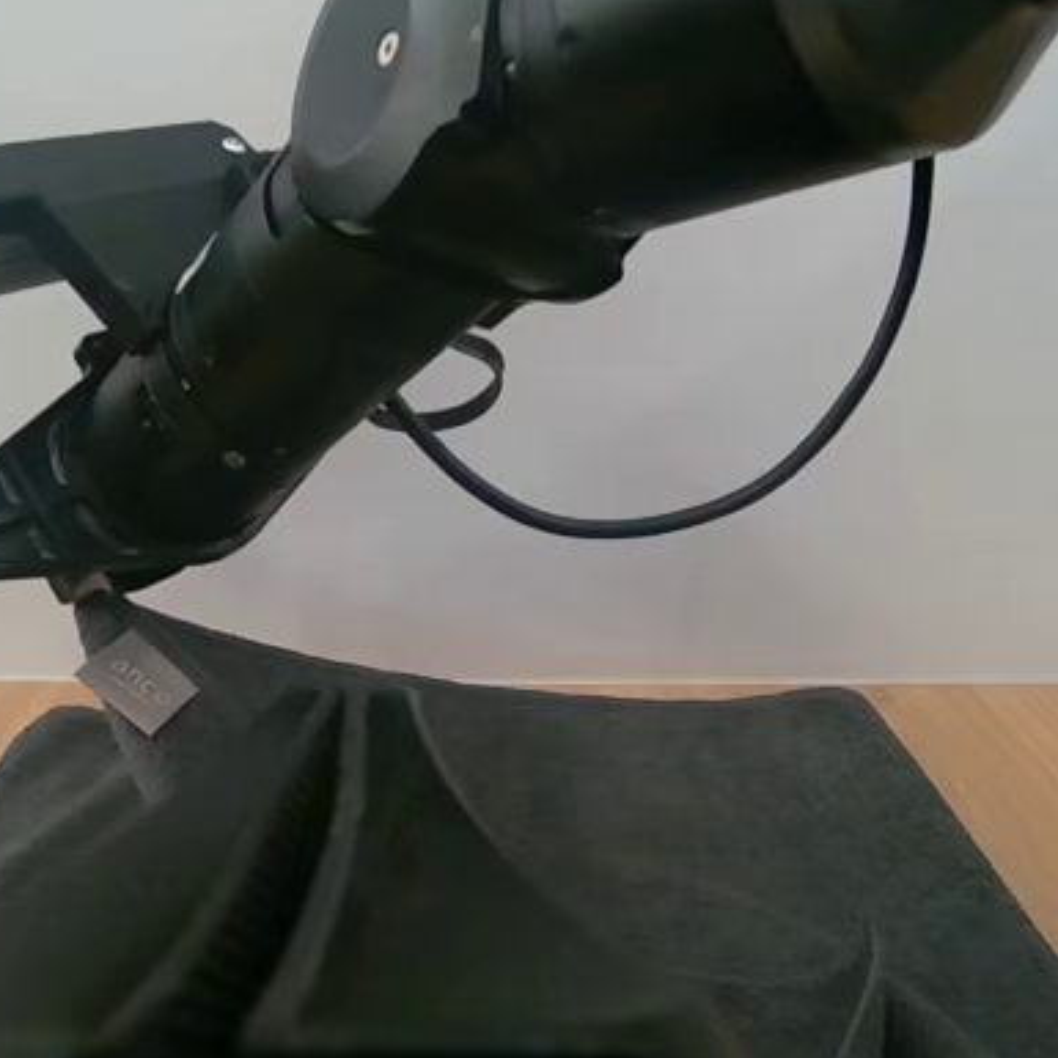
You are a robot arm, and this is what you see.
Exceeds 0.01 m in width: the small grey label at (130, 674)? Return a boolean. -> true
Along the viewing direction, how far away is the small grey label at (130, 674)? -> around 0.322 m
